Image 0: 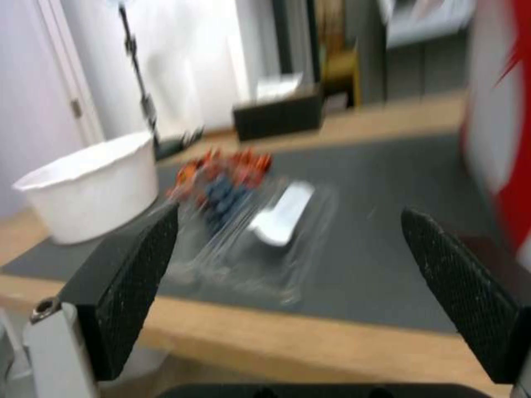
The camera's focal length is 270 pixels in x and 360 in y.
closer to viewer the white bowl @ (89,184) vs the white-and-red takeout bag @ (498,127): white-and-red takeout bag
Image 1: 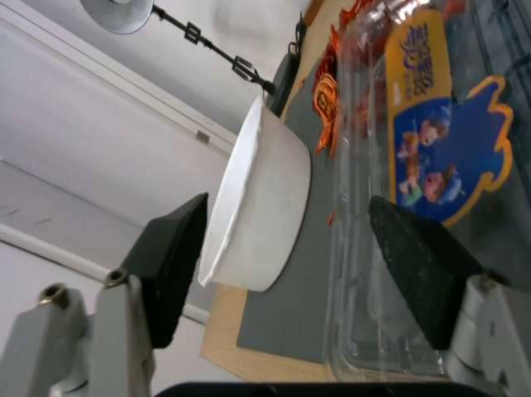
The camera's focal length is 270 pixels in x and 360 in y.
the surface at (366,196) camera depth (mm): 239
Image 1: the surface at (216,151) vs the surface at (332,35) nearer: surface at (332,35)
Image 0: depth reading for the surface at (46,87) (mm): 873
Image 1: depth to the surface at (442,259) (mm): 90
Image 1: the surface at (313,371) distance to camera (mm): 236
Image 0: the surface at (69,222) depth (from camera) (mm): 431
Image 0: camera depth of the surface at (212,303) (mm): 269
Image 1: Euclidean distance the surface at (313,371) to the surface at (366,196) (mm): 125
